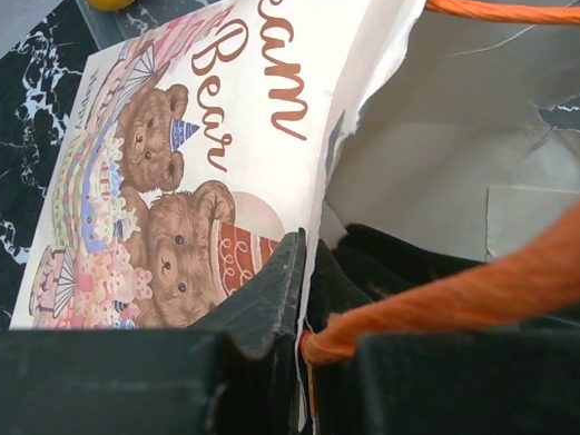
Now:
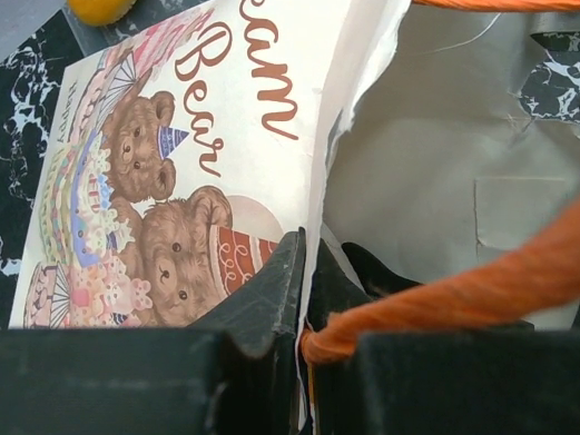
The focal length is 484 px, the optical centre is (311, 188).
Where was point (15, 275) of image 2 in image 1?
[25, 263]
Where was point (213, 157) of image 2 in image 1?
[221, 152]
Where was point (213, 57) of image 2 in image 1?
[228, 53]
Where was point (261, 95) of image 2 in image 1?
[272, 93]
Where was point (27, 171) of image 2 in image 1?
[39, 159]
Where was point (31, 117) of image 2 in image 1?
[43, 103]
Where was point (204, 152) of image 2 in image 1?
[212, 147]
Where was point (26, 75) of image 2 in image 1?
[37, 60]
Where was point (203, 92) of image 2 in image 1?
[216, 88]
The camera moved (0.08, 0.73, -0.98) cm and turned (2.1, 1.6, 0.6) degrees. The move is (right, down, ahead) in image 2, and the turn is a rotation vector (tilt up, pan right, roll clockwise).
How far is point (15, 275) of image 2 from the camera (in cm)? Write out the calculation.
Match in image 1: (25, 263)
Lens distortion: small
Without the rotation = (25, 263) rotated by (-2.1, -1.6, -0.6) degrees = (5, 286)
Shift in y = 286 - 275 = 11 px
Pixels from centre = 286 - 188 = 98 px
Depth = (focal length × move down - pixels from centre × move ahead) / shift = (484 × 0.73 - 98 × (-0.98)) / 11 = (353.32 - (-96.04)) / 11 = 449.36 / 11 = 40.9 cm
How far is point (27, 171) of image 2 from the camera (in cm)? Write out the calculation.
Match in image 1: (39, 159)
Lens distortion: small
Without the rotation = (39, 159) rotated by (-2.1, -1.6, -0.6) degrees = (21, 179)
Shift in y = 179 - 171 = 8 px, too small to triangulate
Depth ≈ 44.8 cm
